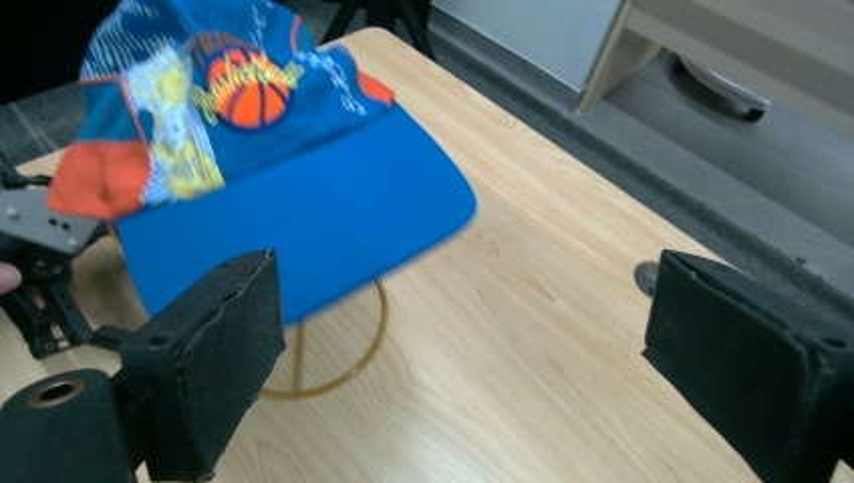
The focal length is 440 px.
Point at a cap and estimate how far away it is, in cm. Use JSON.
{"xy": [250, 149], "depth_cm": 17.5}
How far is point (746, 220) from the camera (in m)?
1.387
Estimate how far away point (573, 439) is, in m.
0.357
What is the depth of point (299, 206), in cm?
17.4
